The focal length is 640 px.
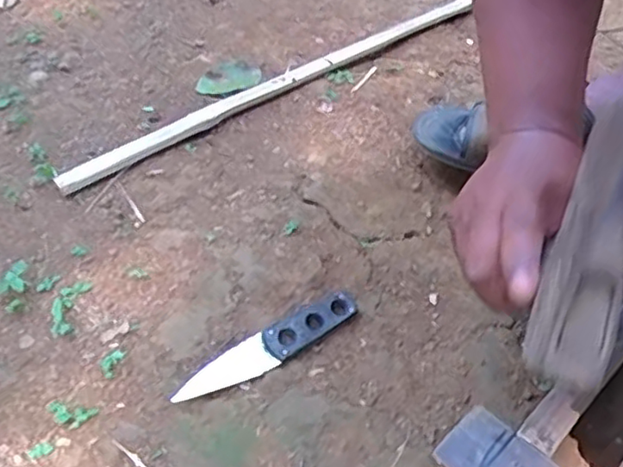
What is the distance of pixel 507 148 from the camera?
403mm

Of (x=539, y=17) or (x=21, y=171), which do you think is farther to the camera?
(x=21, y=171)

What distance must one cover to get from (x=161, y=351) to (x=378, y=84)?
40.8cm

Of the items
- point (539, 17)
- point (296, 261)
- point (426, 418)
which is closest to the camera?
point (539, 17)

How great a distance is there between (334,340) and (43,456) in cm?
22.3

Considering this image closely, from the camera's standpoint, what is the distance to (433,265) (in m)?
0.557

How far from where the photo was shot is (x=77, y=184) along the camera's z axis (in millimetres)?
617

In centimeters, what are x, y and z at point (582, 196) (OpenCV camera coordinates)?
(11.9, -1.6, 27.2)

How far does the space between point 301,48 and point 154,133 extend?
9.45 inches

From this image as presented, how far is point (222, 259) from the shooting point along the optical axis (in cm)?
54.2

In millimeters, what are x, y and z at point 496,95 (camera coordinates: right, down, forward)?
(124, -92, 421)

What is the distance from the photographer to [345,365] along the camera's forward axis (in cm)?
48.9

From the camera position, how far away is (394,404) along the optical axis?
471mm

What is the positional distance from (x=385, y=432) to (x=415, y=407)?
3.3cm

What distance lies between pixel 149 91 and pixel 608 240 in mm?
596

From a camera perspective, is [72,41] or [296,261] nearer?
[296,261]

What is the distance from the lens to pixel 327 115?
70.1 centimetres

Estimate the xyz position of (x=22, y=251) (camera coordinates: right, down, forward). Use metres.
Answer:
(-0.257, 0.016, 0.584)

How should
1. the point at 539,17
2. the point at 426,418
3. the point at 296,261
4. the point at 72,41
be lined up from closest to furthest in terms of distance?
the point at 539,17 → the point at 426,418 → the point at 296,261 → the point at 72,41

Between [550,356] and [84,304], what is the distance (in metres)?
0.395

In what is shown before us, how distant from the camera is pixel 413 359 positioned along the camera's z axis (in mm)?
498

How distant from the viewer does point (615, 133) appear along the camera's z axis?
0.835 feet

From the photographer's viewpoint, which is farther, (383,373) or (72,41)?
(72,41)
